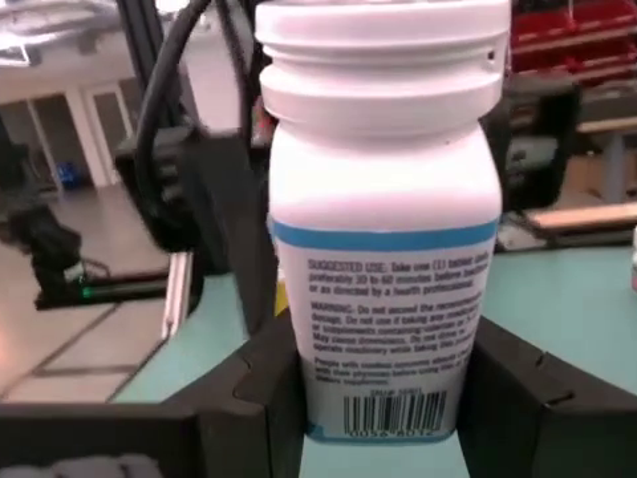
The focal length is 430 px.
(1) Please compare the blue-banded bottle @ (x=382, y=227) and the point at (x=12, y=271) and say which is nearer to the camera.
Solution: The blue-banded bottle @ (x=382, y=227).
(2) Camera-to-point at (x=248, y=230) range?
Solution: 15.7 cm.
(3) Judging from the image, how far is the point at (x=414, y=270) from the point at (x=12, y=271)?
Solution: 478.6 cm.
(4) what's the real distance the blue-banded bottle @ (x=382, y=227) to the point at (x=270, y=310)
Solution: 8.8 cm.
(5) how far away is the point at (x=414, y=270) from the camera in this shot
Solution: 6.6 cm.
(6) What's nearer the camera in this picture, the point at (x=270, y=310) or the point at (x=393, y=314)?
Solution: The point at (x=393, y=314).
